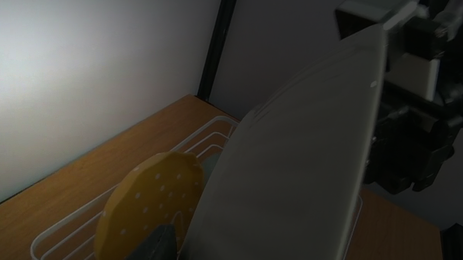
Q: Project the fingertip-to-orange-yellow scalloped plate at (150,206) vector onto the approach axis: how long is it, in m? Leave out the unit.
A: 0.238
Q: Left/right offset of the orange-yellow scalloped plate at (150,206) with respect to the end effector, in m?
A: 0.088 left
